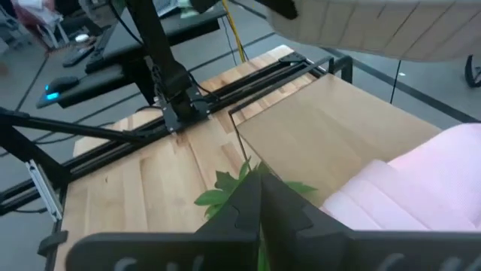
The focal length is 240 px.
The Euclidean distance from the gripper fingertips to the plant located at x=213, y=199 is 17.0 centimetres.
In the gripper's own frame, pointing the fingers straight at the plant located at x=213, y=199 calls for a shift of 3.8 centimetres left and 10.1 centimetres down.
